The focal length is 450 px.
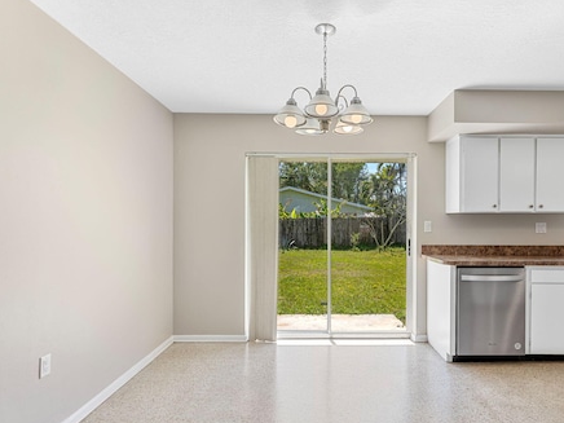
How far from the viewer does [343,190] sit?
4.97 meters

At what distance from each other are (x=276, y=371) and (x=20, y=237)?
2.26 meters

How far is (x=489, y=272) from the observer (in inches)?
154

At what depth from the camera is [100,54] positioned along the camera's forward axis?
3.27m

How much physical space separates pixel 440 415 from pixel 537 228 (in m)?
2.66

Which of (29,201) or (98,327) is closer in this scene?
(29,201)

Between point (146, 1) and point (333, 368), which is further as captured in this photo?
point (333, 368)

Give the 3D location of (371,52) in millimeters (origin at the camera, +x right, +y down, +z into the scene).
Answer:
(614, -1073, 3053)

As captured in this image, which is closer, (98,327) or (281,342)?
(98,327)

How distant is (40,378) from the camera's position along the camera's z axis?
8.31 feet

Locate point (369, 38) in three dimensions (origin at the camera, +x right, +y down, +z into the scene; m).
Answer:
(0.55, -1.08, 2.82)

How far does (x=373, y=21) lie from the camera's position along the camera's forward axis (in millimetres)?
2580

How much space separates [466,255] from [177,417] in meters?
3.20

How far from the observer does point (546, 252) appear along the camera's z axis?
4512mm

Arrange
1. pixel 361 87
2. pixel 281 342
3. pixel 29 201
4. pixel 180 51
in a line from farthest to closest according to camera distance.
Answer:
pixel 281 342 → pixel 361 87 → pixel 180 51 → pixel 29 201

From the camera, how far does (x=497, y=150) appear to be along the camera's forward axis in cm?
422

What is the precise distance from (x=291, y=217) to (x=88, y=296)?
2.42 meters

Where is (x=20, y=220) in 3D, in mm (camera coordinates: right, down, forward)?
(-1306, 50, 2377)

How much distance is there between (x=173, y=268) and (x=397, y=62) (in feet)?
10.1

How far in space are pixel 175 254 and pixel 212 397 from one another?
1.96 metres

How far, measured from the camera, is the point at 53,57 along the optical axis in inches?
107

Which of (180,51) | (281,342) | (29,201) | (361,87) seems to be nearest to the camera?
(29,201)

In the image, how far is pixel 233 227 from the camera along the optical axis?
192 inches
